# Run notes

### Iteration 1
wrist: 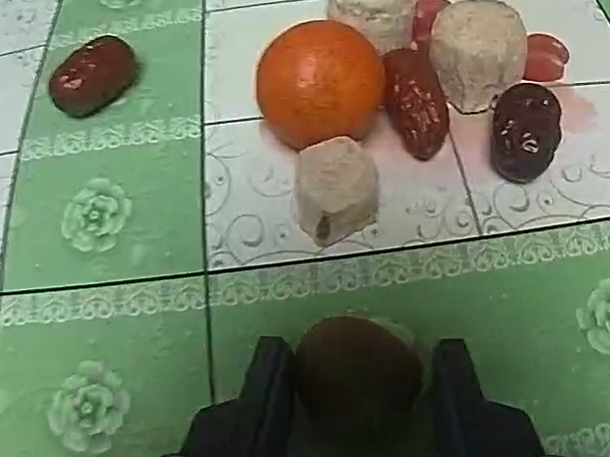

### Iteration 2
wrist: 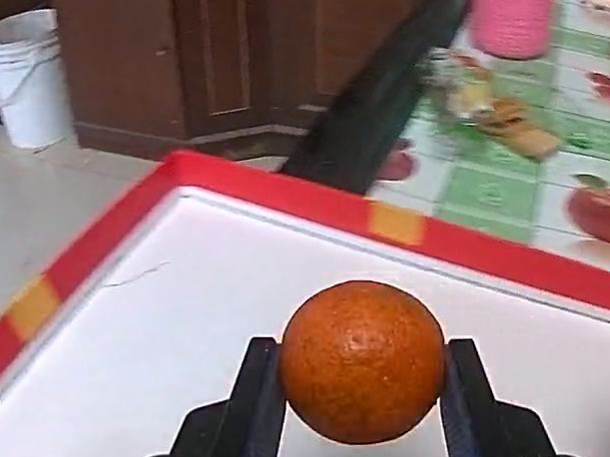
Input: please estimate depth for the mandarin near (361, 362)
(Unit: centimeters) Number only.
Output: 10.4
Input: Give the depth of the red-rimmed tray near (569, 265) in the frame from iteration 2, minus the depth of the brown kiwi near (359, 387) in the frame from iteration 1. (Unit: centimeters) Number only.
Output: 16.3
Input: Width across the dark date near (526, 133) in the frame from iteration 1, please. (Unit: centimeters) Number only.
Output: 1.9
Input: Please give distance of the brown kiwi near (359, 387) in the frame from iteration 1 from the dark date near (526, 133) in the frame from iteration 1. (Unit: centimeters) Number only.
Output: 7.5
